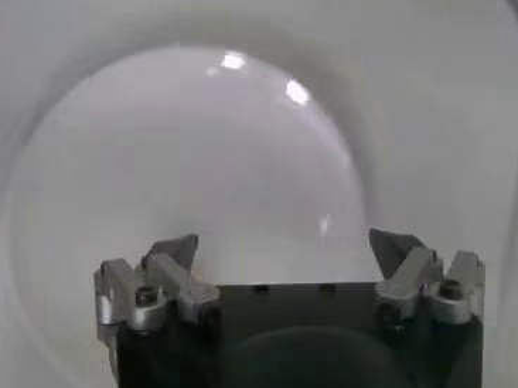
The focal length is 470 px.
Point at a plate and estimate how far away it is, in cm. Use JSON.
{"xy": [170, 173], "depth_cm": 42.9}
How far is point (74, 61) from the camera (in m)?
0.422
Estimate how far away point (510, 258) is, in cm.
50.1
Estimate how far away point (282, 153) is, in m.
0.447
